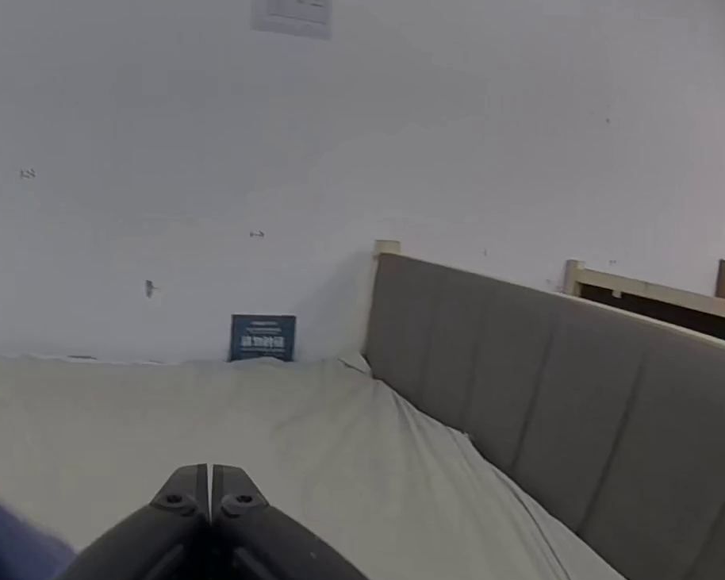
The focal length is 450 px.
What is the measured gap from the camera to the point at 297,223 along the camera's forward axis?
1186 millimetres

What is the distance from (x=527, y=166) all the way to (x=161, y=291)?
123.2 centimetres

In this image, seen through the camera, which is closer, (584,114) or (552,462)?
(552,462)

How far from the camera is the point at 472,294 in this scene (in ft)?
2.67

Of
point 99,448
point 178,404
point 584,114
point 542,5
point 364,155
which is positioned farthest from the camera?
point 584,114

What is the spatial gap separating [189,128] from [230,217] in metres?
0.26

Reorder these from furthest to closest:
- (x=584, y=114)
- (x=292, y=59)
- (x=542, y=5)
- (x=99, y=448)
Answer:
1. (x=584, y=114)
2. (x=542, y=5)
3. (x=292, y=59)
4. (x=99, y=448)

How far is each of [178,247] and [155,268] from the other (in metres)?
0.08

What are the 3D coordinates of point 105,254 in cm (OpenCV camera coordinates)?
(-63.4, -8.9, 98.8)

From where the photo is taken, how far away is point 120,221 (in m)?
0.99

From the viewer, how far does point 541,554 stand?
477 millimetres

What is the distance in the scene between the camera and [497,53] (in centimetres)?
136.8

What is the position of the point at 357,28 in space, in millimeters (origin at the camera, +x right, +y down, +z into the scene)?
(28, -737, 1166)

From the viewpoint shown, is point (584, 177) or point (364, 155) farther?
point (584, 177)

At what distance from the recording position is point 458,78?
4.327 ft

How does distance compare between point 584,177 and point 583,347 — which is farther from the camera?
point 584,177

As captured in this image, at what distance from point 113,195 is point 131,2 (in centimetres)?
52.8

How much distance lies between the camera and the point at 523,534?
1.687 ft

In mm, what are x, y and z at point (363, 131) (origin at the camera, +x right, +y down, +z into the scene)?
(19, -437, 1220)

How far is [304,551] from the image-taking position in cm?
7.3

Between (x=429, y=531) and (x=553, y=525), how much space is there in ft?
0.54

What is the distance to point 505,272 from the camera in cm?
150.0

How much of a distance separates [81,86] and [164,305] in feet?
2.01
